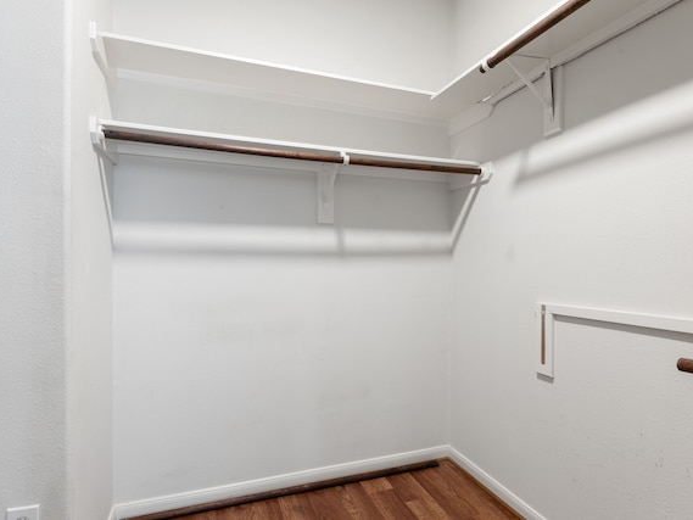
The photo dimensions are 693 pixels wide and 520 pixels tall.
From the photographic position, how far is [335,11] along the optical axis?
2.11 m

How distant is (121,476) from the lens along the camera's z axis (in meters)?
1.76

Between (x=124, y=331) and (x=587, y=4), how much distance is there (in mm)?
2187

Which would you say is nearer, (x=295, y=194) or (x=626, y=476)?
(x=626, y=476)

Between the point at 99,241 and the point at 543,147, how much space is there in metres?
1.85

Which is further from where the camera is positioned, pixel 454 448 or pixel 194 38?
pixel 454 448

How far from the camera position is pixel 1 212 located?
3.75 feet

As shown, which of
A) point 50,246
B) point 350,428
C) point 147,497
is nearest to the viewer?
point 50,246

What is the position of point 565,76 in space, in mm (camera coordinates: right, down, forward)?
(887, -742, 1514)

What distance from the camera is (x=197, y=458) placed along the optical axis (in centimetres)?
187

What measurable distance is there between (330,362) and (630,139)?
1.65 meters

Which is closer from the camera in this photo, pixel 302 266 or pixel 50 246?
pixel 50 246

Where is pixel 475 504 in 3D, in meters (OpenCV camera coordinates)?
(0.63, 1.19, 1.84)

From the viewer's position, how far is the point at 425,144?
228cm

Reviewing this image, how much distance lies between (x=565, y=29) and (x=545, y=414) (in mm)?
1517

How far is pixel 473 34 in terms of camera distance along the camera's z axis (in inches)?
85.7

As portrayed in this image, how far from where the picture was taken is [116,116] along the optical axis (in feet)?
5.73

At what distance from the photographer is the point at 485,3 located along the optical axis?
206 centimetres

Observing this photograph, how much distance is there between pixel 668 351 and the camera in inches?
45.8

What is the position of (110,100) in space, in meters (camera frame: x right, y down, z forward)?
(-1.01, -0.68, 1.69)

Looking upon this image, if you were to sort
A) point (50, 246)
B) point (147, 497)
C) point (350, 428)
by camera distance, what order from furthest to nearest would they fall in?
point (350, 428) > point (147, 497) > point (50, 246)

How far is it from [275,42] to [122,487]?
225cm

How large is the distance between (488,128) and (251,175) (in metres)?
1.25
